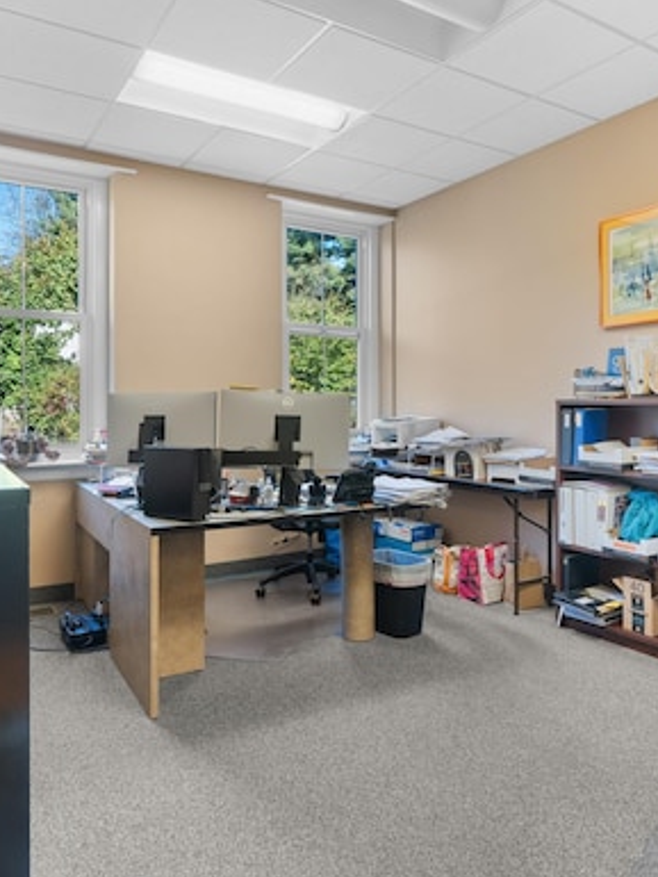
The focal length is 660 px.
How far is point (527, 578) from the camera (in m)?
4.027
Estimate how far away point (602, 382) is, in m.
3.515
